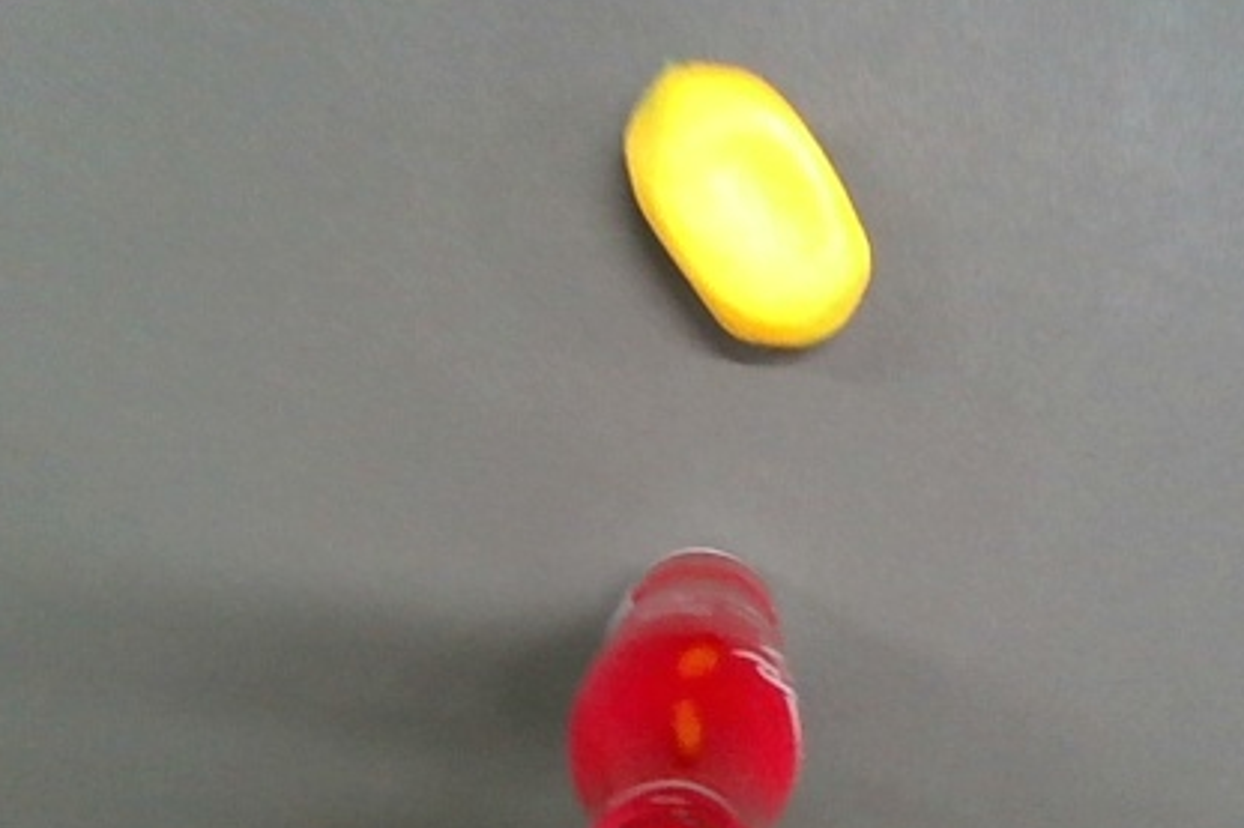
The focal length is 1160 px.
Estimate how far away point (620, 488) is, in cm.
34.2
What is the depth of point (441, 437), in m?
0.337
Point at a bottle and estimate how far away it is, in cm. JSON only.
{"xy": [683, 748], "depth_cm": 20.0}
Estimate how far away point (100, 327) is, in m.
0.327
